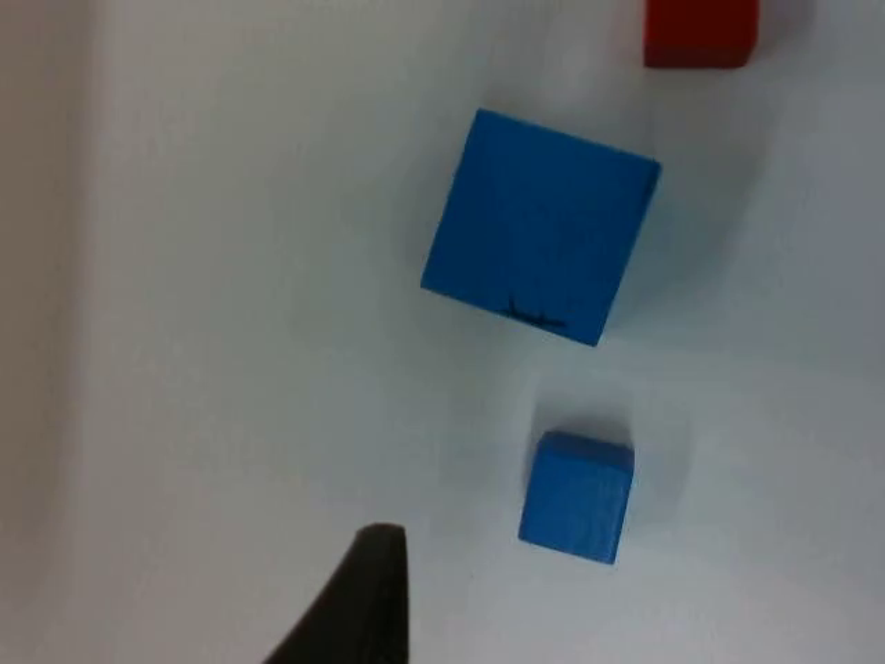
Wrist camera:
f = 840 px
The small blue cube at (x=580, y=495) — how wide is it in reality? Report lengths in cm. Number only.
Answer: 3.1
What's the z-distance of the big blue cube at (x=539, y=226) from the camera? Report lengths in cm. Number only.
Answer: 23.4
